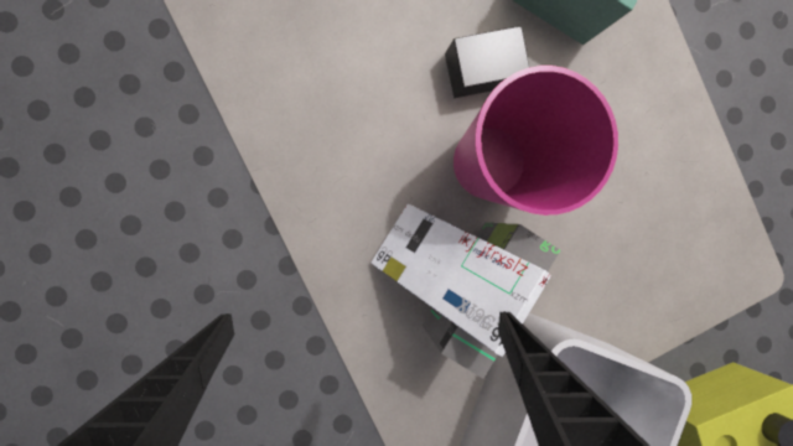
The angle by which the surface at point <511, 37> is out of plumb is 90 deg.
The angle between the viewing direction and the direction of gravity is 6 deg.
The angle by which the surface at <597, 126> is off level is 83 deg.
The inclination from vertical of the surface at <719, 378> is 0 deg.
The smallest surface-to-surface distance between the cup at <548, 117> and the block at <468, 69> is 22mm.
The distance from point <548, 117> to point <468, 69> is 68mm.
